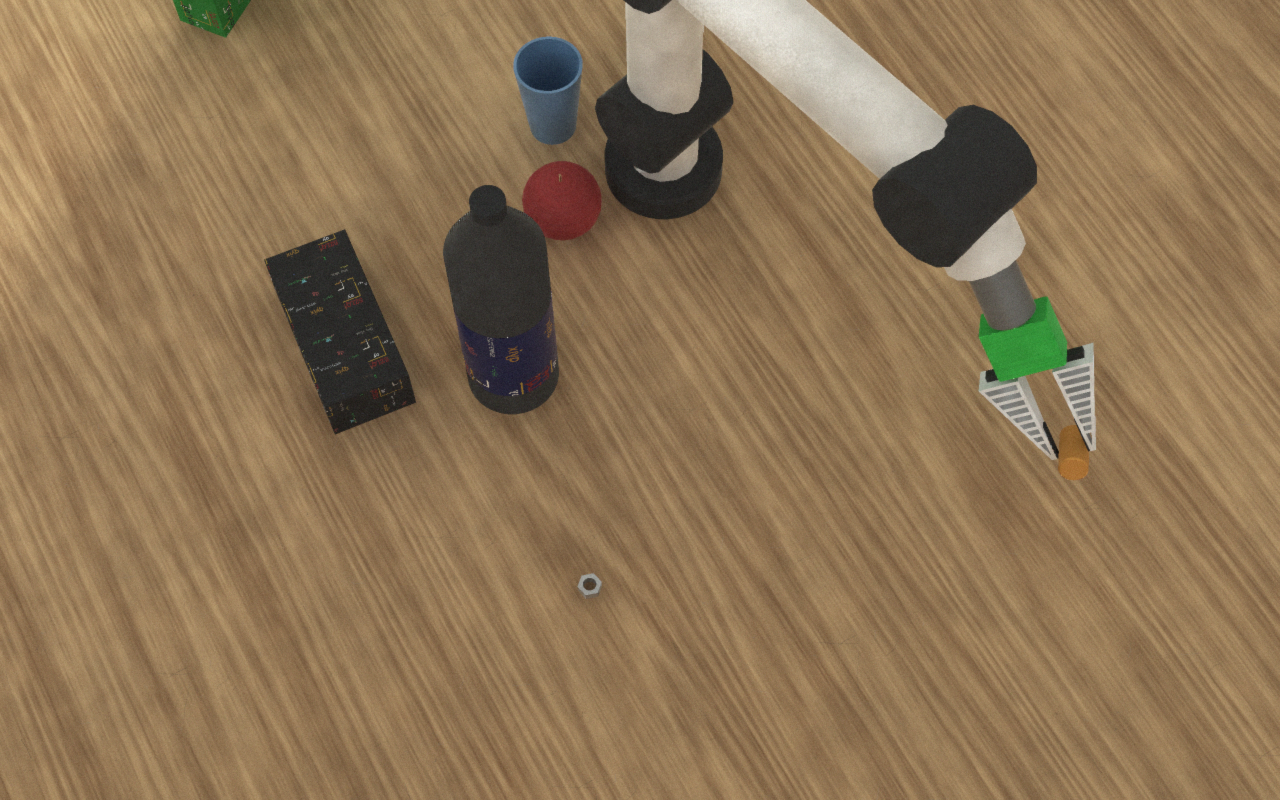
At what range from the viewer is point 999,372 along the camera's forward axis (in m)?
1.581

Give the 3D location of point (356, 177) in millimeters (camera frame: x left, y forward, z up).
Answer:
(287, 1883, 226)

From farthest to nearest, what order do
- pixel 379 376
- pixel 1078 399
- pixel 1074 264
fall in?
1. pixel 1074 264
2. pixel 379 376
3. pixel 1078 399

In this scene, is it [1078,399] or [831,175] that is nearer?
[1078,399]

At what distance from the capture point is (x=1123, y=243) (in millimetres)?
1844

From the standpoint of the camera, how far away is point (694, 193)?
183.2 cm

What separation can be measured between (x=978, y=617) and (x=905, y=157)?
1.466 feet

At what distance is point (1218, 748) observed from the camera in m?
1.620

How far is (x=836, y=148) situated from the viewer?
6.216ft

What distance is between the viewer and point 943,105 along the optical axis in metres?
1.917

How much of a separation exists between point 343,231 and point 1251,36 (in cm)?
96.8

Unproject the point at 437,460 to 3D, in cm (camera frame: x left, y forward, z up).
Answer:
(19.0, 174.5, -5.7)

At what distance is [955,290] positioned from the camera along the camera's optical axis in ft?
5.976

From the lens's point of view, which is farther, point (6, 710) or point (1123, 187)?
point (1123, 187)

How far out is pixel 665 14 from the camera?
1.600m

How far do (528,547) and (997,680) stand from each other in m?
0.439

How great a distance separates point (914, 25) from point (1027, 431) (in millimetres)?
542
